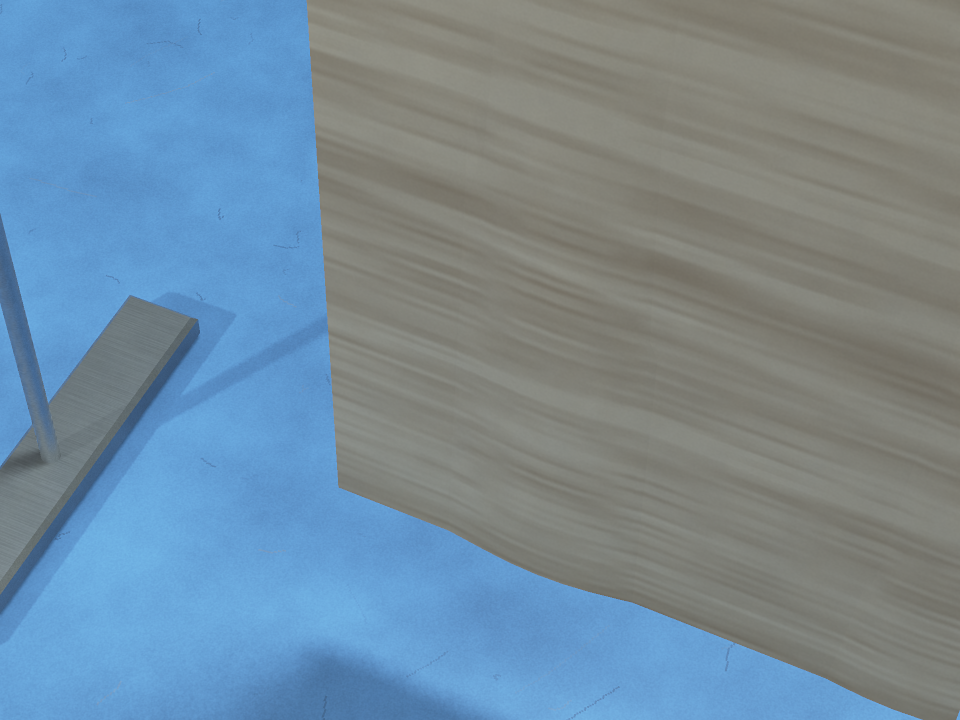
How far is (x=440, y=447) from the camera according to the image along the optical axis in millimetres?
588

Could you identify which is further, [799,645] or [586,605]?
[586,605]

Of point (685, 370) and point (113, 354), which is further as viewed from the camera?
point (113, 354)

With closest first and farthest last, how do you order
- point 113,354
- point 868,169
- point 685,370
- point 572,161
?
1. point 868,169
2. point 572,161
3. point 685,370
4. point 113,354

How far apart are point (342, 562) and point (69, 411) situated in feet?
0.385

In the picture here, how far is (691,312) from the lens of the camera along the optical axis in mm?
499

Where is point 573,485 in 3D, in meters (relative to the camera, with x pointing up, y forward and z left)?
(-0.036, 0.568, -0.027)

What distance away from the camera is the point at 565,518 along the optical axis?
0.581m

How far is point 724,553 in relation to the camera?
22.19 inches

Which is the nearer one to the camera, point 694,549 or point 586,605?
point 694,549

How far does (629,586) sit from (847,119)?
205mm

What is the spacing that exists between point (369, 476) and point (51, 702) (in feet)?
0.468

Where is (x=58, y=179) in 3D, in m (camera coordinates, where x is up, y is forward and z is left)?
(0.074, 0.822, 0.174)

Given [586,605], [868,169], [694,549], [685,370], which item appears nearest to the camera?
[868,169]

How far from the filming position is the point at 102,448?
72.0 centimetres

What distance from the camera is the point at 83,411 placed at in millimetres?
729

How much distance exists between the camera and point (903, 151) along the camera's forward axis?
17.07 inches

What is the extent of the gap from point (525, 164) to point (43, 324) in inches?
13.34

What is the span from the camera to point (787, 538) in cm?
54.6

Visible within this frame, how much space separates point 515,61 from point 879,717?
0.302 meters

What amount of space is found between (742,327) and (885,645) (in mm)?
120

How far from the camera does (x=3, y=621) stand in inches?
26.96

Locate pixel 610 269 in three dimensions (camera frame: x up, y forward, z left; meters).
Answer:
(0.023, 0.499, -0.033)
